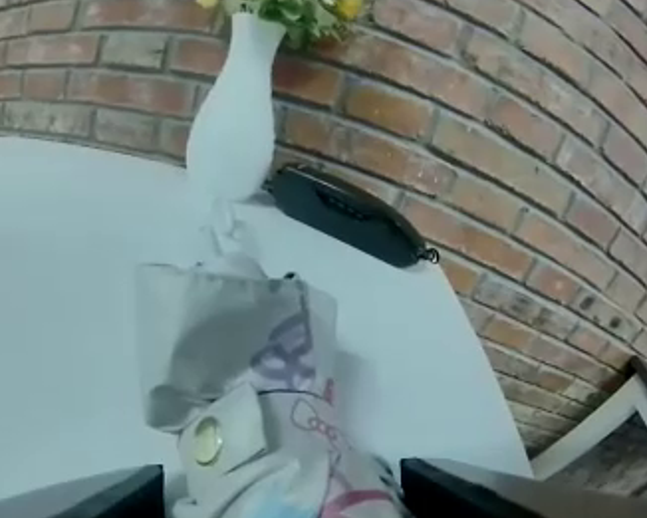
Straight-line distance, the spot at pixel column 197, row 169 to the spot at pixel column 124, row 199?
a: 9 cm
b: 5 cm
a
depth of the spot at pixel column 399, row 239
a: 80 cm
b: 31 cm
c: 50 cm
b
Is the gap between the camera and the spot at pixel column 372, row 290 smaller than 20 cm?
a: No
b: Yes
a
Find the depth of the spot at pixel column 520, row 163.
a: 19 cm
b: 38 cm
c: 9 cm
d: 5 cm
b
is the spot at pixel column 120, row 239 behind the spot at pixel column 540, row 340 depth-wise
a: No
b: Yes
a
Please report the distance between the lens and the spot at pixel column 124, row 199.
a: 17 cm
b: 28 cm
b
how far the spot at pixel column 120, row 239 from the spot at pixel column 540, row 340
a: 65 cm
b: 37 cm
a
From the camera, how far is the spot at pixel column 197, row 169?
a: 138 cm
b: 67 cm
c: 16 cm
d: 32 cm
d
